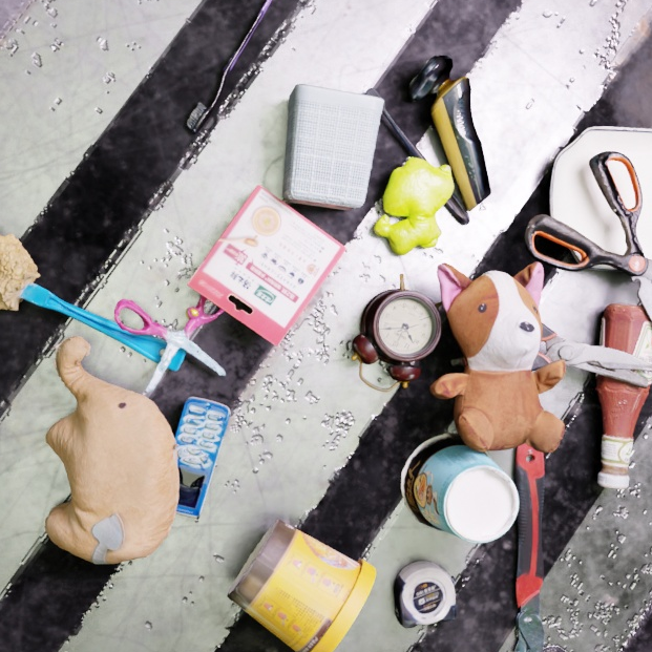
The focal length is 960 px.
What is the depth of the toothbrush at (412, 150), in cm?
104.4
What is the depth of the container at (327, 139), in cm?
98.6
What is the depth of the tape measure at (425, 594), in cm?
105.2
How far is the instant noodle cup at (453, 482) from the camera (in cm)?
101.2
